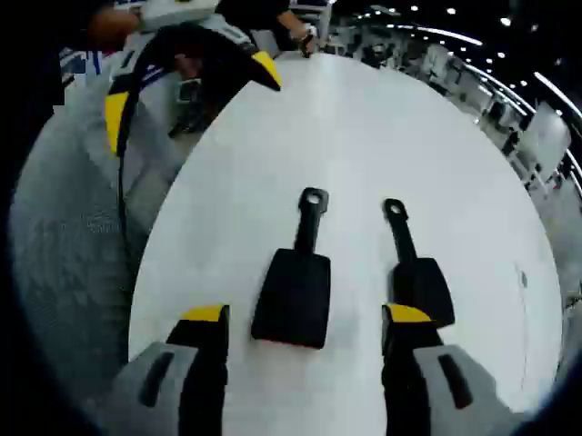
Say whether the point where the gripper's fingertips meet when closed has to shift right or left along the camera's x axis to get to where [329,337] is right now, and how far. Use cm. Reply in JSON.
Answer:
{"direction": "right", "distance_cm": 3.7}

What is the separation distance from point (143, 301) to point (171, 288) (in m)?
0.070

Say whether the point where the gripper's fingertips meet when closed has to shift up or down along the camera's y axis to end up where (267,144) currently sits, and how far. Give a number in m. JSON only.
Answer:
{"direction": "up", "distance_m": 0.231}

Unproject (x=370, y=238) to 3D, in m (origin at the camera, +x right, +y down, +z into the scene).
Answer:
(0.120, 0.026, 0.303)

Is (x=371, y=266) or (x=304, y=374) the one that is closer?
(x=304, y=374)

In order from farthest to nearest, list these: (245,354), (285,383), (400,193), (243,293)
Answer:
(400,193), (243,293), (245,354), (285,383)

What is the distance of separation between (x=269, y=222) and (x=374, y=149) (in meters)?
0.308

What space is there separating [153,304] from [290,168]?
1.144ft

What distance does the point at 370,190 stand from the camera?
35.2 cm

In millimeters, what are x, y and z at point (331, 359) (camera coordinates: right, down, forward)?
(40, 165, 186)

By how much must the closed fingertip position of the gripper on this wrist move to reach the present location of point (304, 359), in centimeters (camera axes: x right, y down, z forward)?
(0.3, 10.1, 6.1)

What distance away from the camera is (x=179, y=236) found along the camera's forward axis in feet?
0.919

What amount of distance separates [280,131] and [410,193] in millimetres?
327

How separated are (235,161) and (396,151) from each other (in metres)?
0.388

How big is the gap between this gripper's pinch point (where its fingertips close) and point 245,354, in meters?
0.136

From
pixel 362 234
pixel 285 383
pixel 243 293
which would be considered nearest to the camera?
pixel 285 383

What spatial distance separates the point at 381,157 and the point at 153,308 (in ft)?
1.788

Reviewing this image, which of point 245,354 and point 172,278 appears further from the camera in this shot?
point 172,278

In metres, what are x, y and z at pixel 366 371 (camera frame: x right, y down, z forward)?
(0.081, 0.177, 0.165)

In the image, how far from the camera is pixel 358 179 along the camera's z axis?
361mm

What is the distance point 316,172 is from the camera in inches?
14.18

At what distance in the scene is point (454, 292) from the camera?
0.244 m

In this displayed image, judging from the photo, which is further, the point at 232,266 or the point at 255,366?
the point at 232,266

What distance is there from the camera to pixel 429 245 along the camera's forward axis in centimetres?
30.2

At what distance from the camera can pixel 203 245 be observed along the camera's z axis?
0.276 meters

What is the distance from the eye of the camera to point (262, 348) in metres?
0.198

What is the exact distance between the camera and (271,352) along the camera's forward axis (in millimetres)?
193
